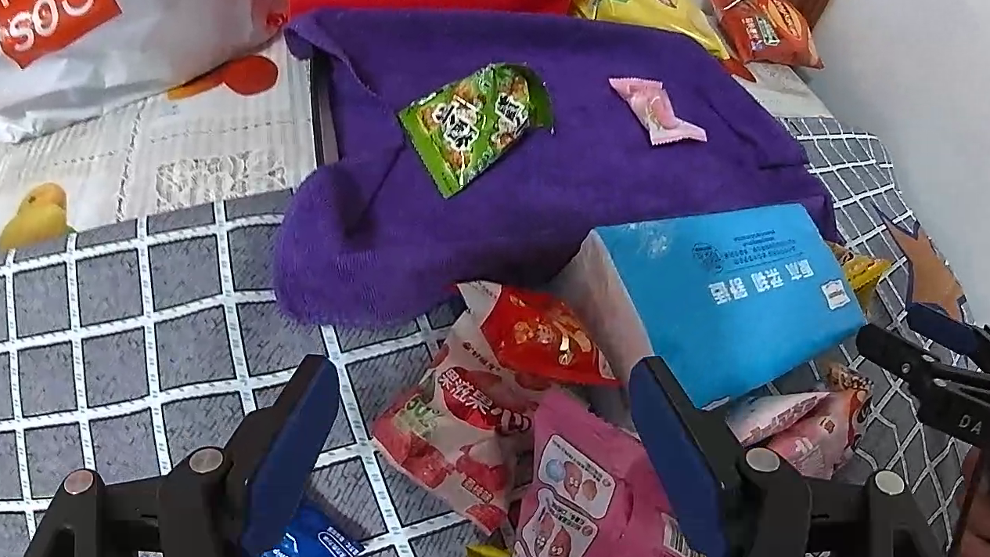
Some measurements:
Question: Let me know the length of the green packet at (468,122). Give it in cm. Digits only.
Answer: 8.3

Question: Give me the depth of the green packet at (468,122). Give it in cm. Digits only.
Answer: 25.6

Question: how wide would u say the green packet at (468,122) is
Give it in cm. Digits only.
Answer: 4.8

Question: What's the distance between the blue box at (742,295) and the strawberry packet at (533,330), in cm? Digits only.
Answer: 9.7

